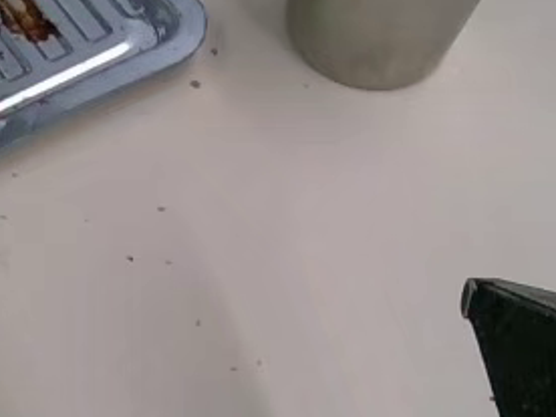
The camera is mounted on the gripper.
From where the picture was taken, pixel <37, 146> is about 7.6 in away.
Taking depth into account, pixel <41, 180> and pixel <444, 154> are 4.0 in apart.
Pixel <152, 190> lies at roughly 7.5 in from the camera.
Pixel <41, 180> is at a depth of 7.4 in.
